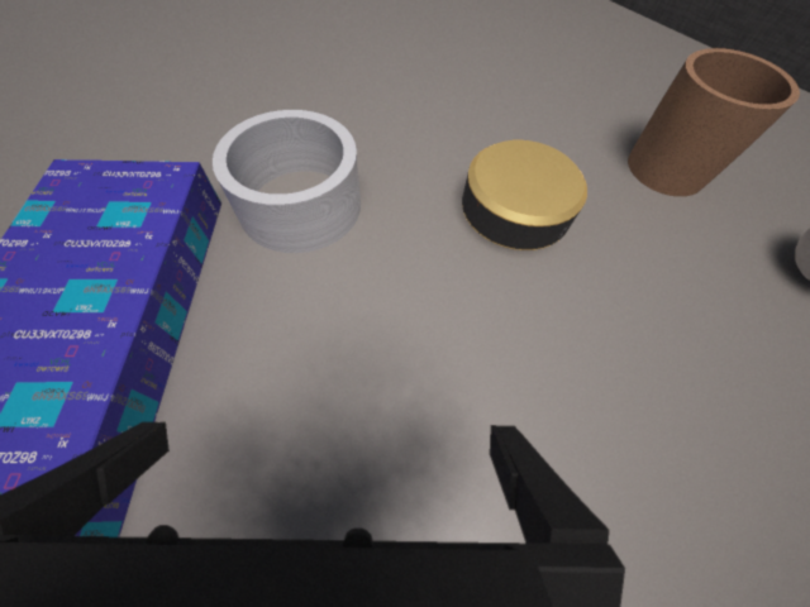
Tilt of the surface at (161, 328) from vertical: 0°
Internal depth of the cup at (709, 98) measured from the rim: 8 cm
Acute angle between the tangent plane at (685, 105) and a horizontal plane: 88°
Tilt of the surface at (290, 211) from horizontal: 90°
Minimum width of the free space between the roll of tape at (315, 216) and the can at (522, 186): 8 cm
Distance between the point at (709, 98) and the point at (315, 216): 27 cm
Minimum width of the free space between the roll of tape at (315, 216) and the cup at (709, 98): 23 cm
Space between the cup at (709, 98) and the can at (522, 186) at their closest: 7 cm
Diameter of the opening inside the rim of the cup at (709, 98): 6 cm
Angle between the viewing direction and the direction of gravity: 30°
